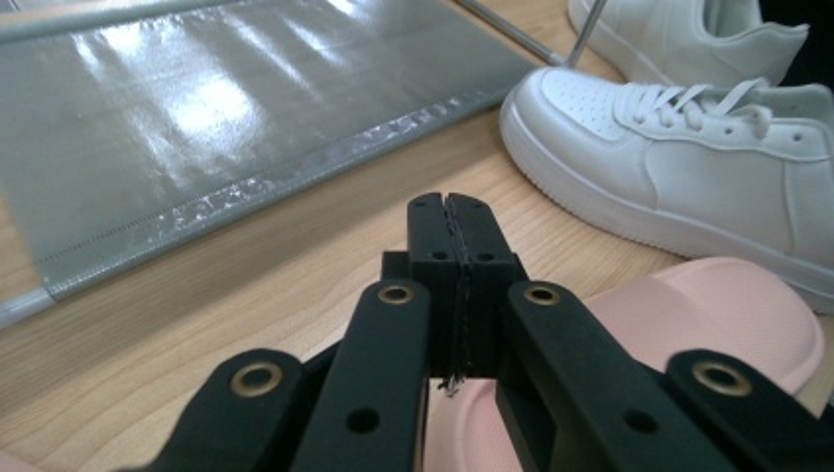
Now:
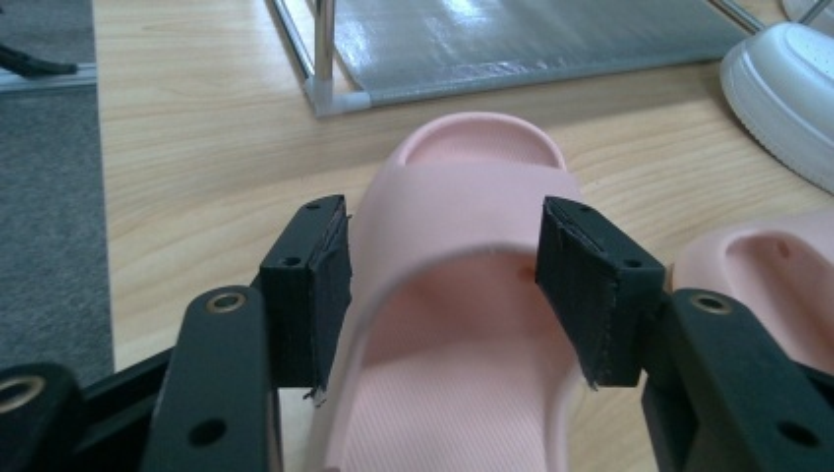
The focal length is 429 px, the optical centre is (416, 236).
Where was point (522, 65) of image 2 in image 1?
[268, 180]
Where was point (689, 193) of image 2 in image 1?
hidden
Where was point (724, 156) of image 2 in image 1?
[512, 224]
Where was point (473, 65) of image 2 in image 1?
[208, 196]
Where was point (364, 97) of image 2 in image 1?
[39, 296]
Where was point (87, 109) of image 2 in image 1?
out of view
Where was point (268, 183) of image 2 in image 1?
out of view
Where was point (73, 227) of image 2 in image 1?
out of view
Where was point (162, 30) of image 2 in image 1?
out of view
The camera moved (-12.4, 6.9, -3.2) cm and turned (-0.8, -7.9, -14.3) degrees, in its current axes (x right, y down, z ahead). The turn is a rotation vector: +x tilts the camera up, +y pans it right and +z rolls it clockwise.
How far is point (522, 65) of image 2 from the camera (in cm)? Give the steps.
Match in image 1: (268, 180)
Lens distortion: small
Without the rotation = (268, 180) rotated by (0.8, 7.9, 14.3) degrees = (349, 149)
Parallax in x = 349 - 522 = -173 px
Pixels from centre = 349 - 416 = -67 px
Depth = (focal length · move right - pixels from centre · move ahead) / parallax = (429 · (-12.4) - (-67) · (-3.2)) / (-173) = (-5319.6 - 214.4) / (-173) = -5534 / (-173) = 32.0 cm
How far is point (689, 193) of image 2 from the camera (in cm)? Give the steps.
Match in image 1: hidden, so can't triangulate
Depth by eye ≈ 28.5 cm
